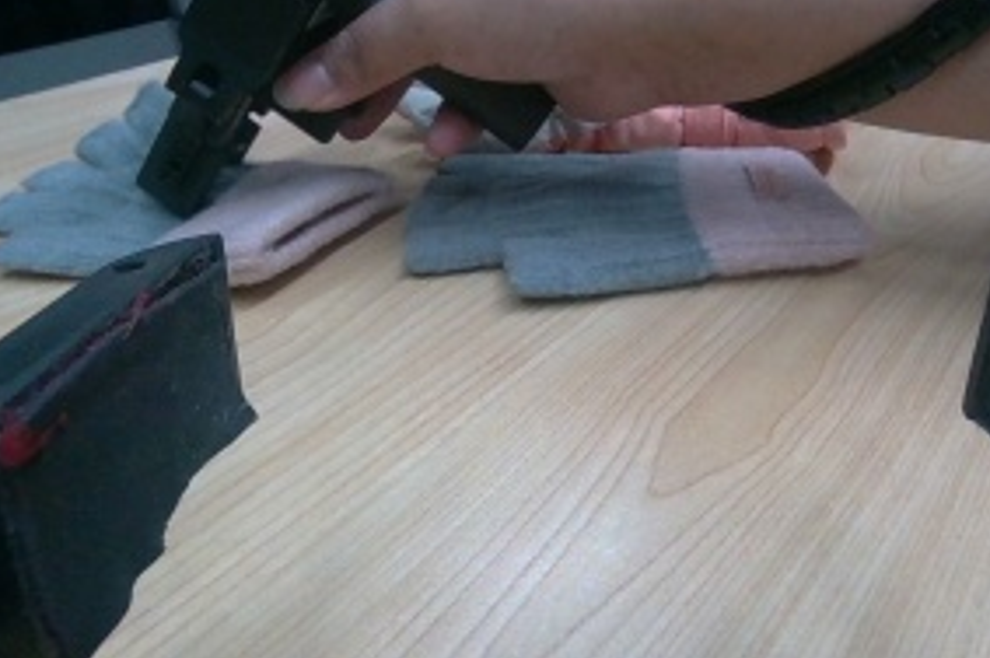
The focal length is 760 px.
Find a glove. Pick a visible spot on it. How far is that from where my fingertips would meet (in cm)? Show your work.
Where the fingertips would meet: pixel (596, 292), depth ≈ 11.4 cm
Glove: pixel (596, 225), depth ≈ 26.7 cm
Ahead = object depth - fingertip depth = 26.7 - 11.4 = 15.3 cm
Right of the fingertips ≈ 1.3 cm
Down from the fingertips ≈ -1.3 cm
Straight-line distance = √(ahead² + right² + down²) = √(15.3² + 1.3² + (-1.3)²) = 15.4 cm
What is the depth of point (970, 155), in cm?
32.8
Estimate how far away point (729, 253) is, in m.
0.246
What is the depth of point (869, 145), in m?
0.343
